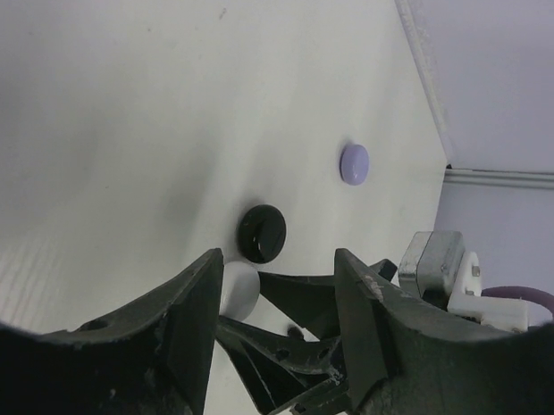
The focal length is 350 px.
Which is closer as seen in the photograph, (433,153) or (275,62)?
(275,62)

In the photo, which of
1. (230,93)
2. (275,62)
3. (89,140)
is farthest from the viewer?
(275,62)

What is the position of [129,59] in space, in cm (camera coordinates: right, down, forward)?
(-8.1, -8.2, 19.2)

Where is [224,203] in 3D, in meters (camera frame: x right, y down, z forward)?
(-0.039, -0.003, 0.264)

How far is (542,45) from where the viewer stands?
19.11 inches

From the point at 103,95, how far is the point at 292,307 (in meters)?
0.200

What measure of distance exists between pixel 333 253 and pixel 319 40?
23.8 cm

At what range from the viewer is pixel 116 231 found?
198mm

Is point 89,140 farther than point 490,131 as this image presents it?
No

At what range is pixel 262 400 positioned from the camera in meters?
0.234

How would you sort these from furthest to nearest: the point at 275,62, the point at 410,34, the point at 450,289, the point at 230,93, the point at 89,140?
the point at 410,34, the point at 275,62, the point at 230,93, the point at 89,140, the point at 450,289

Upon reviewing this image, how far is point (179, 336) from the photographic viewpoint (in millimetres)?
81

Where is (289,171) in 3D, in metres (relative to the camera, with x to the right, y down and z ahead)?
(0.012, -0.034, 0.328)

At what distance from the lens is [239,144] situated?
26.9 centimetres

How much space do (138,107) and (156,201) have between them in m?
0.056

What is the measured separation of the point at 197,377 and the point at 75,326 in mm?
120

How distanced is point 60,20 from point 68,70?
2.2 centimetres

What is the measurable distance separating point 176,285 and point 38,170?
11.1cm

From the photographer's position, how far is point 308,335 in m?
0.379

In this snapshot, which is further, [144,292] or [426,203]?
[426,203]

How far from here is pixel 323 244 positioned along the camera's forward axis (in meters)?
0.401

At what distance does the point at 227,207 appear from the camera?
26.7 centimetres

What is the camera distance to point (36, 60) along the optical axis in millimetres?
157
